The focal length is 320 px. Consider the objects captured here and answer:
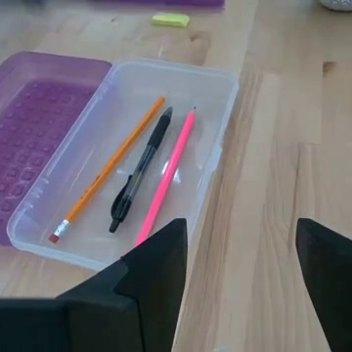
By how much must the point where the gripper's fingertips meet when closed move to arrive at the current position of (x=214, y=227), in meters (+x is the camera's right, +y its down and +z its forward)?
(0.009, 0.022, 0.152)

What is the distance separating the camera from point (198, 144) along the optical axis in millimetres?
309

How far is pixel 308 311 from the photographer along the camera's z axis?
0.692 ft

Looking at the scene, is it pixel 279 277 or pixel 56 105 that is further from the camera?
pixel 56 105

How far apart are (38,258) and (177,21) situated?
341mm

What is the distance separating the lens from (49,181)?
0.891 feet

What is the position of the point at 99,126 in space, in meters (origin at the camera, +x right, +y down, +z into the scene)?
(-0.074, -0.049, 0.325)

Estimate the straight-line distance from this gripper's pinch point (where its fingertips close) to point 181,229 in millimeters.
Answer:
25

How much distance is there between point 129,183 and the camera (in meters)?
0.283

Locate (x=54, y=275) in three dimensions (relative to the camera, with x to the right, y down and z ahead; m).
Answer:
(-0.094, 0.078, 0.259)

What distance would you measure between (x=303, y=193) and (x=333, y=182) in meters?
0.030

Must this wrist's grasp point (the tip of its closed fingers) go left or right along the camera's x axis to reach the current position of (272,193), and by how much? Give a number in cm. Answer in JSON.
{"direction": "right", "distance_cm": 6.0}

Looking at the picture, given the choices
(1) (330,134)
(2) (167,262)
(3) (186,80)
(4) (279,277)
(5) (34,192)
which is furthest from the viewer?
(3) (186,80)

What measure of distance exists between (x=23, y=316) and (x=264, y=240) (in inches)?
8.99

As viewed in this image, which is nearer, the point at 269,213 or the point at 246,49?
the point at 269,213

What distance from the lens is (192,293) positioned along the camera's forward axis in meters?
0.232

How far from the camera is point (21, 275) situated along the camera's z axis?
26.4cm

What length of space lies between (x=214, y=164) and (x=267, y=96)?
4.96 inches

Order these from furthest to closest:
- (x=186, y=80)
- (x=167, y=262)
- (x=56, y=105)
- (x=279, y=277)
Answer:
(x=56, y=105)
(x=186, y=80)
(x=279, y=277)
(x=167, y=262)

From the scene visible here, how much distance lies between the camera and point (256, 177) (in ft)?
0.918

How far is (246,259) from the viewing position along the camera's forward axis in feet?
0.785

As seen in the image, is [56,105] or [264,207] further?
[56,105]

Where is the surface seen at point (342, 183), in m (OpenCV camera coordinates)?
(0.147, 0.006, 0.263)

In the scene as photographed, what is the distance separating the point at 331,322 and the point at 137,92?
0.321m

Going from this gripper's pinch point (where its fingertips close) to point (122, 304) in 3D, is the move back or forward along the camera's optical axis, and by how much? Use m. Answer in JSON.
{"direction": "back", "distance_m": 0.051}

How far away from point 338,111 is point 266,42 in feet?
0.460

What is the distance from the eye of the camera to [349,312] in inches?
2.68
